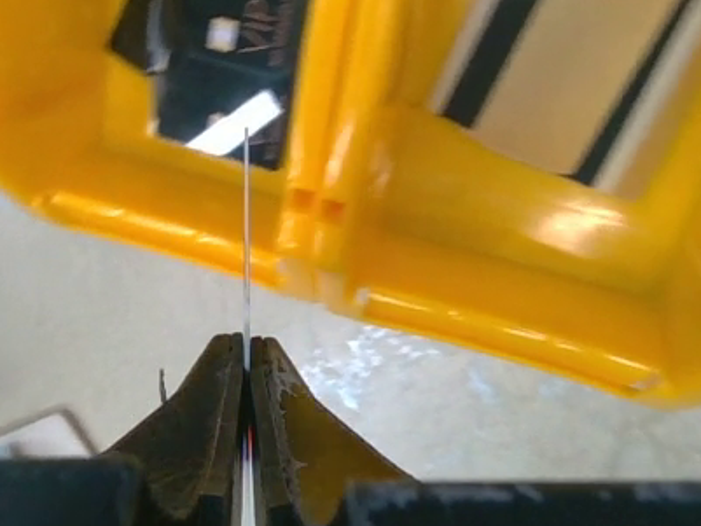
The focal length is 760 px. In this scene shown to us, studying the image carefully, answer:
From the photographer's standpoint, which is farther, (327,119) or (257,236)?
(257,236)

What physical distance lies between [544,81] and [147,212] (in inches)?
5.67

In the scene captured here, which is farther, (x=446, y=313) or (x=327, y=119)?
(x=446, y=313)

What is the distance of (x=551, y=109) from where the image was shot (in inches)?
10.19

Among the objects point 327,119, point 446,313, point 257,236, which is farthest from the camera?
point 257,236

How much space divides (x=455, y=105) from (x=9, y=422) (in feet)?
0.93

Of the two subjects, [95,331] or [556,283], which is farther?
[95,331]

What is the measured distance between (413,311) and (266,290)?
86mm

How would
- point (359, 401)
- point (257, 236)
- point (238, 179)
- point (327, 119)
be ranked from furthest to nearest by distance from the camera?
point (359, 401), point (238, 179), point (257, 236), point (327, 119)

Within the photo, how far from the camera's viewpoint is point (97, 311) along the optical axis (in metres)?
0.34

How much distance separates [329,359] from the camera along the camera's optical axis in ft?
1.06

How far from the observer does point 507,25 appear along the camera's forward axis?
25.2 centimetres

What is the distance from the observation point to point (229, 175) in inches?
11.72

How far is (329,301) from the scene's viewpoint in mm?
255

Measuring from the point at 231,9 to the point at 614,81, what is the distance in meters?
0.13

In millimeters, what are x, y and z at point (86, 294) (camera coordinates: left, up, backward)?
(123, -15, -341)

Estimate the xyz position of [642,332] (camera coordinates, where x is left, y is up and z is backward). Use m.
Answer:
(-0.093, -0.022, -0.258)

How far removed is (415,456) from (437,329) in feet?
0.32

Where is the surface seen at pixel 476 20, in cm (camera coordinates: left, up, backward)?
(-4.1, 8.0, -25.3)

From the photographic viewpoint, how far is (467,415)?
31.8cm

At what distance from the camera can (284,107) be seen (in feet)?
0.92

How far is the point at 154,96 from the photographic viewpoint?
29.2 cm

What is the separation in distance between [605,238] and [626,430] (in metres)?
0.08
